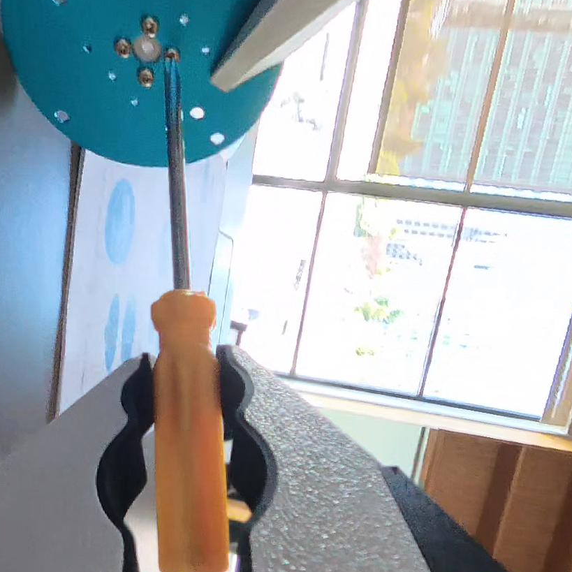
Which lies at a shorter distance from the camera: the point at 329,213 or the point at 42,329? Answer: the point at 42,329
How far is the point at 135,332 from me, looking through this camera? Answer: 0.31 m
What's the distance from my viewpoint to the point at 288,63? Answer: 3.76 m
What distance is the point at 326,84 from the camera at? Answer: 3.71 m
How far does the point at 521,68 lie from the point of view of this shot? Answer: 3.62 m
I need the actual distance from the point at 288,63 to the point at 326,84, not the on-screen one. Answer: 0.27 m
